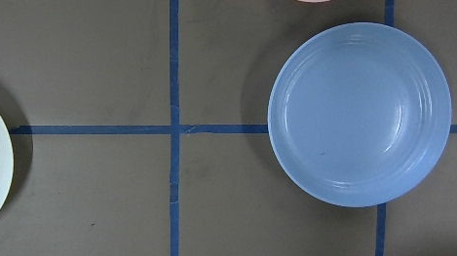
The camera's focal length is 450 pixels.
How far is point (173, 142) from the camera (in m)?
0.514
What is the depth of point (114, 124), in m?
0.512
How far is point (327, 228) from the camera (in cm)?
52.3
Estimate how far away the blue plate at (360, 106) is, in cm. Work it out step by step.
True span ≈ 20.1 cm
Opposite edges: (359, 23), (359, 205)
Apparent span = 205 - 23 = 182 px
Depth = focal length * true span / apparent span = 450 * 20.1 / 182 = 49.7 cm
